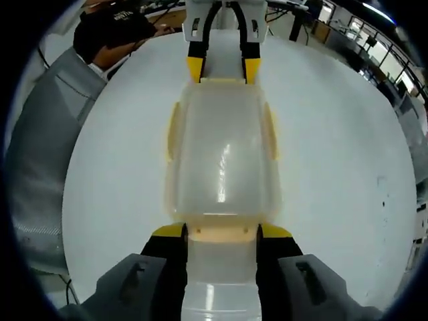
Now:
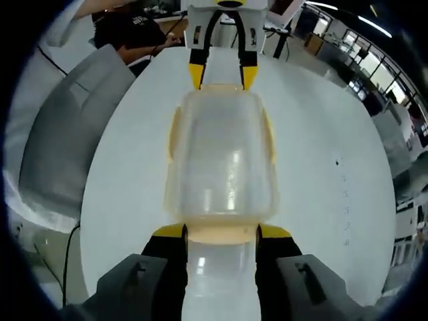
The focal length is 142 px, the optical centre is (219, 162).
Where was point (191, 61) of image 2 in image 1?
moved
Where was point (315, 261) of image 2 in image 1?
on the gripper
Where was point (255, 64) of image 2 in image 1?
moved
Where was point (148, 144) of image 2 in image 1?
[107, 210]
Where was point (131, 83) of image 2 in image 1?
[98, 94]
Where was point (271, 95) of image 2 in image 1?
[307, 97]
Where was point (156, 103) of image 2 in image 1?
[117, 128]
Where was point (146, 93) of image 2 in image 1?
[108, 110]
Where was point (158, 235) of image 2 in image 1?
on the gripper
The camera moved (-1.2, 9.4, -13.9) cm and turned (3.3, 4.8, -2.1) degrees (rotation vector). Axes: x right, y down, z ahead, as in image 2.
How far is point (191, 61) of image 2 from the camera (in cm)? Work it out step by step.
Same point in image 1: it moved, so can't triangulate
Depth by eye ≈ 14.6 cm
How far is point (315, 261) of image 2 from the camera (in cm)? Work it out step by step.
Same point in image 1: it moves with the camera, so can't triangulate
Depth by eye ≈ 4.5 cm
